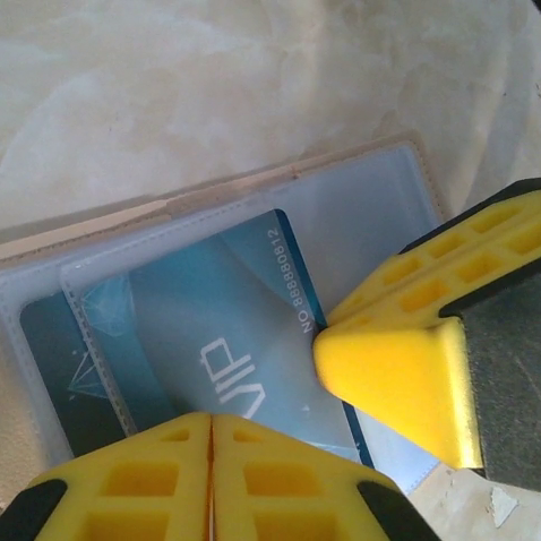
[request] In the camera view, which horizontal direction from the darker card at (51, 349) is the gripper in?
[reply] Right
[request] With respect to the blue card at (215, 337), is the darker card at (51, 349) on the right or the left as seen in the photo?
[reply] Left
